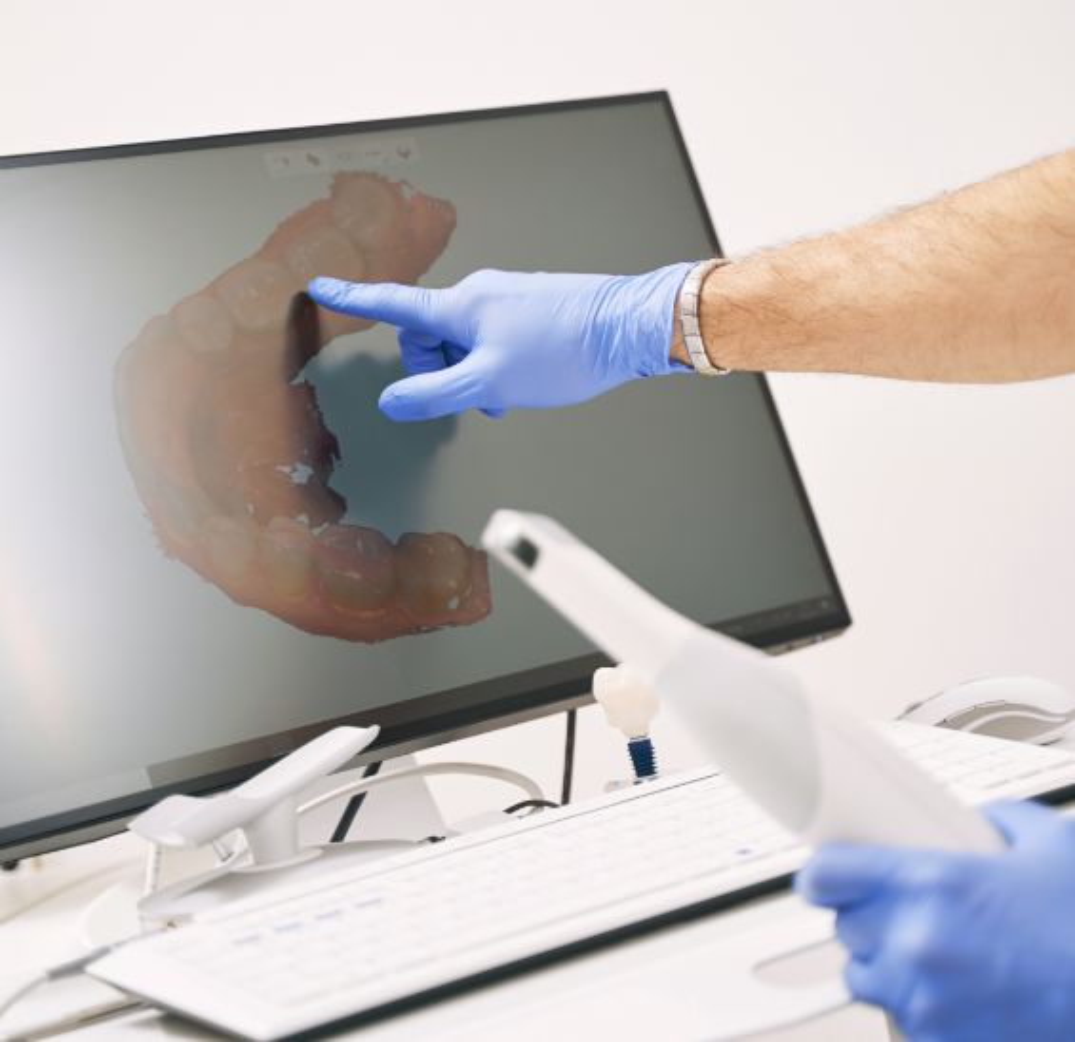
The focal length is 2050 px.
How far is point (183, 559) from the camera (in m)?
1.00
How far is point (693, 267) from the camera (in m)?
1.14
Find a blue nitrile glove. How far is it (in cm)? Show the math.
Pixel: (516, 339)
Edge pixels: (322, 305), (668, 331)
Size in the image = sqrt((668 - 322)**2 + (331 - 305)**2) = 347 px
True size ~ 18.8 cm
Depth = focal length * true size / size in the image = 2050 * 18.8 / 347 = 111.1 cm
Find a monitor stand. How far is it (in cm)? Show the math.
Pixel: (318, 826)
Edge pixels: (78, 928), (432, 799)
Size in the image = sqrt((432 - 78)**2 + (928 - 799)**2) = 377 px
True size ~ 19.7 cm
Depth = focal length * true size / size in the image = 2050 * 19.7 / 377 = 107.1 cm
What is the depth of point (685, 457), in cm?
110.9
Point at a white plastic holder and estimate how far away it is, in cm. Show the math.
Pixel: (255, 805)
Edge pixels: (160, 845), (377, 733)
Size in the image = sqrt((377 - 160)**2 + (845 - 733)**2) = 244 px
True size ~ 11.2 cm
Depth = focal length * true size / size in the image = 2050 * 11.2 / 244 = 94.1 cm
